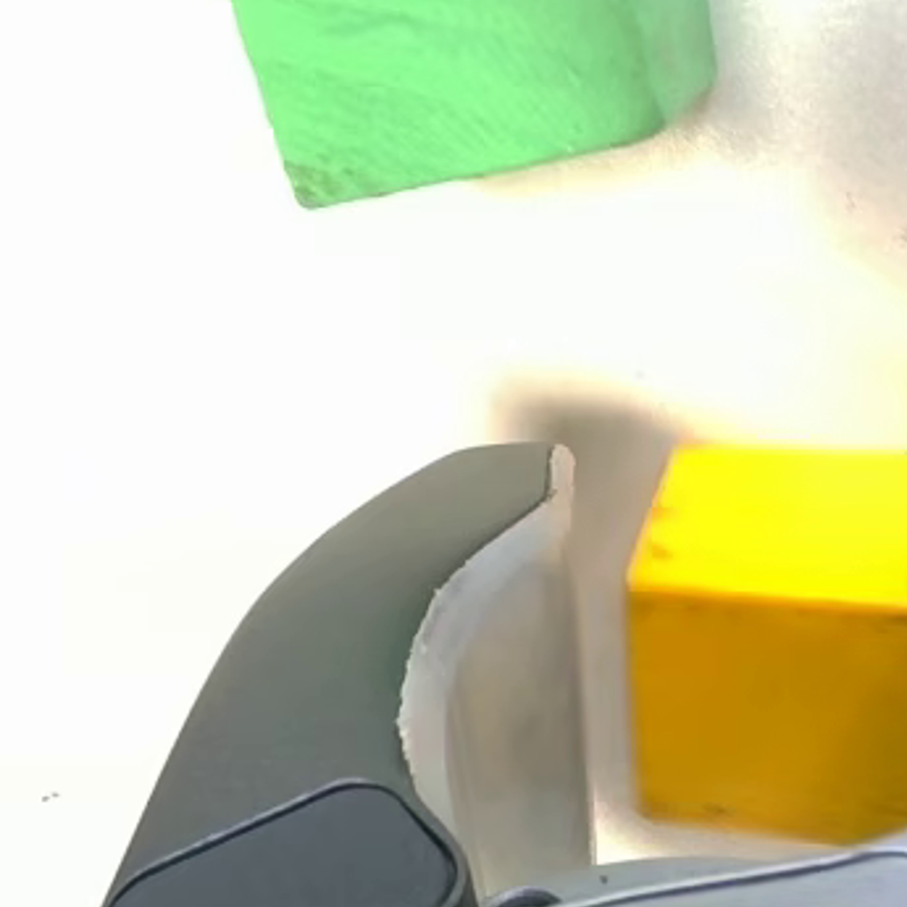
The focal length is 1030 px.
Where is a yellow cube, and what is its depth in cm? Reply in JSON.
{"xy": [797, 669], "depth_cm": 11.6}
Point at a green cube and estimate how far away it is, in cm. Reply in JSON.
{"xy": [464, 40], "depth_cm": 9.6}
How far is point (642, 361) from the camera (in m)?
0.151
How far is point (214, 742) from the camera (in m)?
0.080
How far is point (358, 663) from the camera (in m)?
0.084
